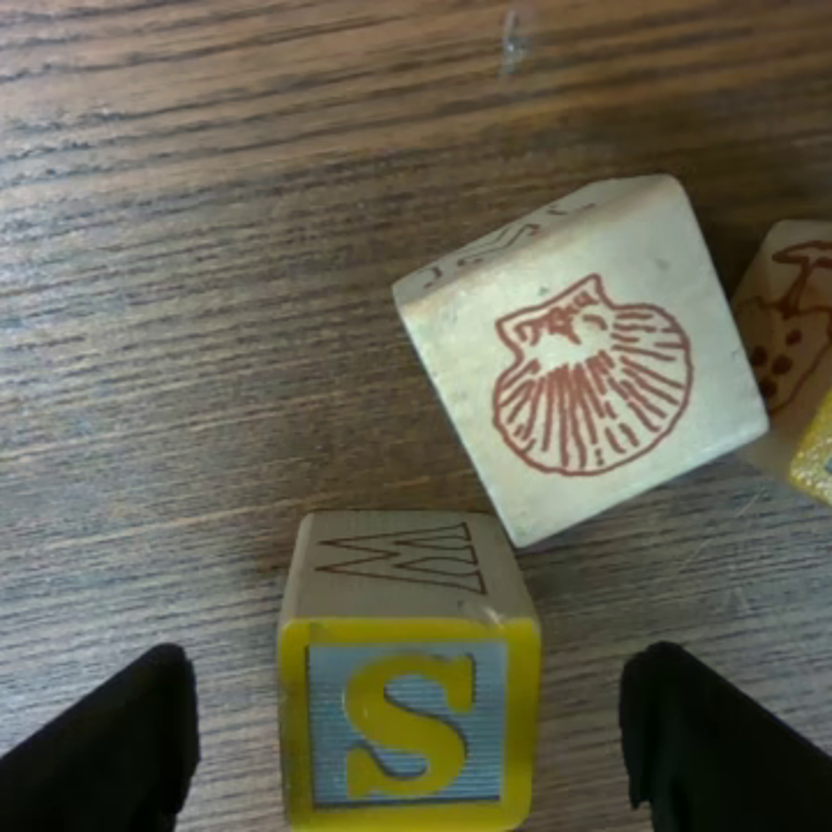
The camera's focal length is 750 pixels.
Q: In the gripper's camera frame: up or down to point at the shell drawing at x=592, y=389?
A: up
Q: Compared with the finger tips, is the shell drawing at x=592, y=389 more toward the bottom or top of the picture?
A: top
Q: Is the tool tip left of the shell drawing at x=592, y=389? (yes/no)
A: yes
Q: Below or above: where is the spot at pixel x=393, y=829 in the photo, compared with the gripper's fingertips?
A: below
